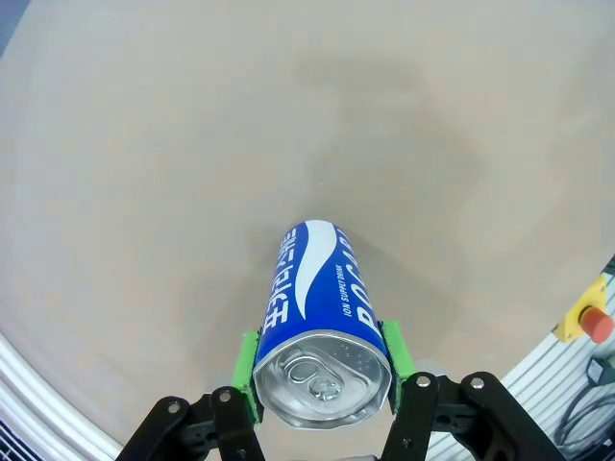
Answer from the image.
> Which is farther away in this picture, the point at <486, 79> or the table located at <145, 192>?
table located at <145, 192>
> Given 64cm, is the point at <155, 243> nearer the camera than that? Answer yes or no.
Yes
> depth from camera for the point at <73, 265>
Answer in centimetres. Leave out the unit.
26.9
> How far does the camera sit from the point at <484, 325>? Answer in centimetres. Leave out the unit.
26.7
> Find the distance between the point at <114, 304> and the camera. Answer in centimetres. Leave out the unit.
27.8
